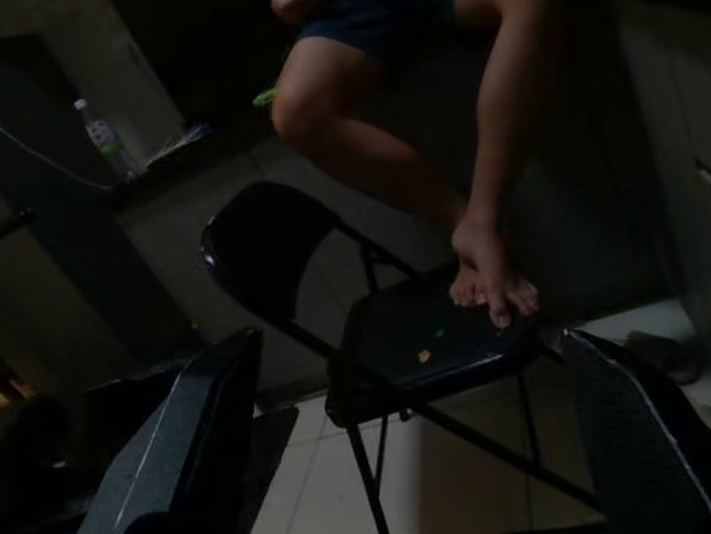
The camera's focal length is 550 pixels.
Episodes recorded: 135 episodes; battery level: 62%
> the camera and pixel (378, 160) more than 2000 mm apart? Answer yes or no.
no
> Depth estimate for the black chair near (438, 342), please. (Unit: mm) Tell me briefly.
883 mm, roughly.
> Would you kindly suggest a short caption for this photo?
A dim room seen from between gripper jaws
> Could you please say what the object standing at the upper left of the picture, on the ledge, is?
A clear plastic bottle
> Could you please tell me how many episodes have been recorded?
135 episodes
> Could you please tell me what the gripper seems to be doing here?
Possibly approaching something in front of it; the exact task is unclear
